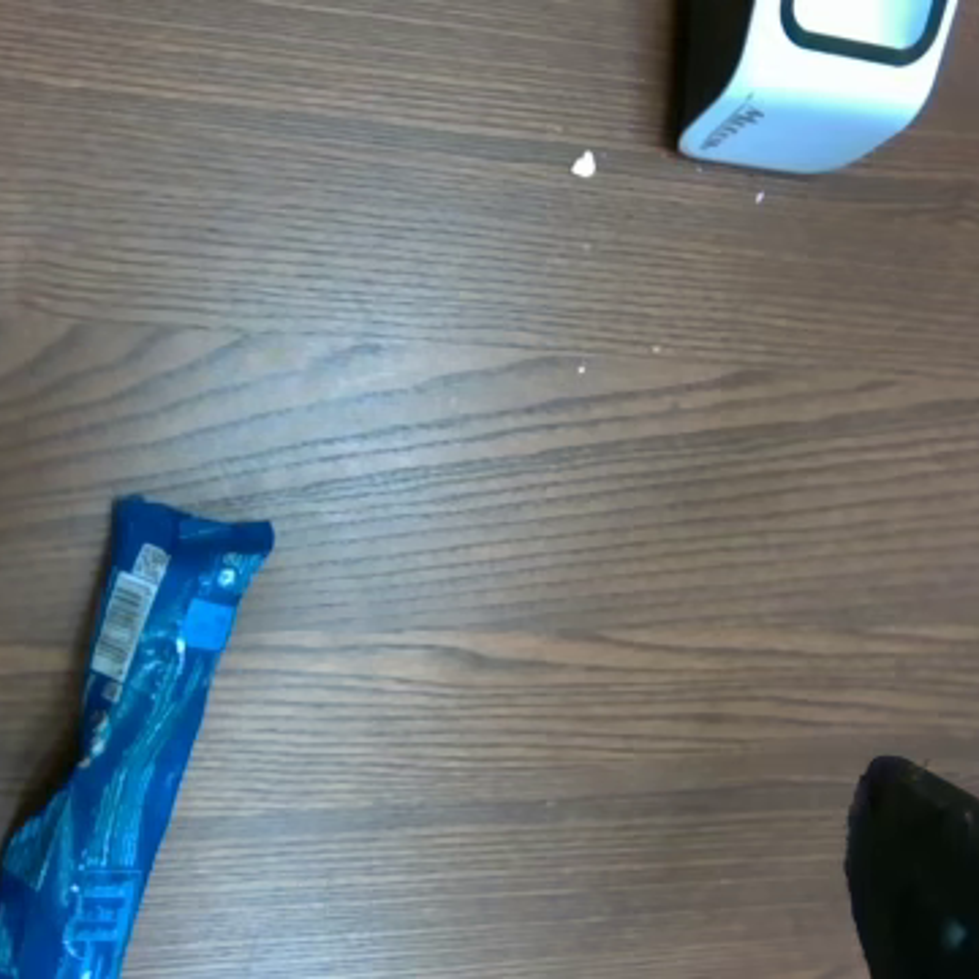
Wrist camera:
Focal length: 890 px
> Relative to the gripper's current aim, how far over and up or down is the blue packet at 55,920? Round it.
Left by 11 cm; down by 20 cm
